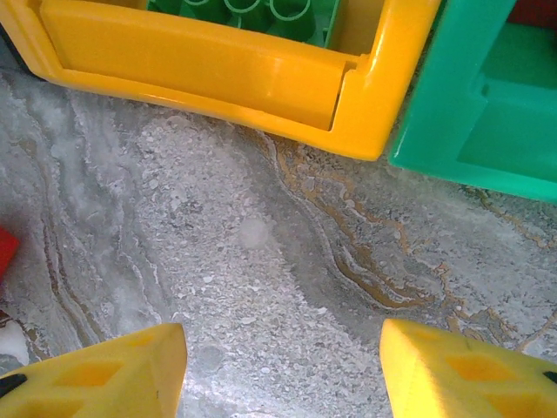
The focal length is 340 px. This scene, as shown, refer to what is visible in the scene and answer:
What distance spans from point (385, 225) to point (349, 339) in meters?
0.044

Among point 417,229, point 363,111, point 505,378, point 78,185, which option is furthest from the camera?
point 78,185

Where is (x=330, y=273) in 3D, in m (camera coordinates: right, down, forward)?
(0.019, 0.024, 0.128)

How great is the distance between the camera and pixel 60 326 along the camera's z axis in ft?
0.496

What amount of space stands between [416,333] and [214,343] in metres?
0.086

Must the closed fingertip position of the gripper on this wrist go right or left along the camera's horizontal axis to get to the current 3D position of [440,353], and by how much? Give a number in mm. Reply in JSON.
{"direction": "right", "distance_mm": 33}

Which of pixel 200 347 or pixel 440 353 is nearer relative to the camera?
pixel 440 353

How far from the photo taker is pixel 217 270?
0.450 ft

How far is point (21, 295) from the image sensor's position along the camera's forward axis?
0.155 meters

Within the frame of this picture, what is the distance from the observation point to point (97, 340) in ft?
0.484

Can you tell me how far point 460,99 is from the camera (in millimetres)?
75

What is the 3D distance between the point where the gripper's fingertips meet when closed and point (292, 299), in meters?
0.038

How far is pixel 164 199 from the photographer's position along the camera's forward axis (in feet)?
0.465

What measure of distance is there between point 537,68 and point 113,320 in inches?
6.87

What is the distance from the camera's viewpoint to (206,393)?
0.138 meters

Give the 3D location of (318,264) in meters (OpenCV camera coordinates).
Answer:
(0.015, 0.021, 0.129)

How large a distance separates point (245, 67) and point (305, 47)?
0.016 metres

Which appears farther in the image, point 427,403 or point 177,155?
point 177,155

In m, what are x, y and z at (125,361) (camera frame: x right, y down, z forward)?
(-0.032, 0.031, 0.069)

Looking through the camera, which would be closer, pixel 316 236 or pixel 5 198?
pixel 316 236

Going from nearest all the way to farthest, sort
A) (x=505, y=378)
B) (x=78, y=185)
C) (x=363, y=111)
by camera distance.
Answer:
(x=505, y=378)
(x=363, y=111)
(x=78, y=185)

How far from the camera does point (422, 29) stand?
69 mm

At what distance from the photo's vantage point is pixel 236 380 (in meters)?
0.135

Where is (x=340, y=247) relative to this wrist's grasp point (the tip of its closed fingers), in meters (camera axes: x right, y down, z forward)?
(0.022, -0.021, 0.034)

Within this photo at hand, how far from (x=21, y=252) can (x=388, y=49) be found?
0.570 ft

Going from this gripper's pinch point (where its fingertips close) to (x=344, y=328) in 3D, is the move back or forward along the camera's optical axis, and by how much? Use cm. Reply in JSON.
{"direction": "forward", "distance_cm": 3.4}

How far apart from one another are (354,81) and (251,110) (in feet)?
0.102
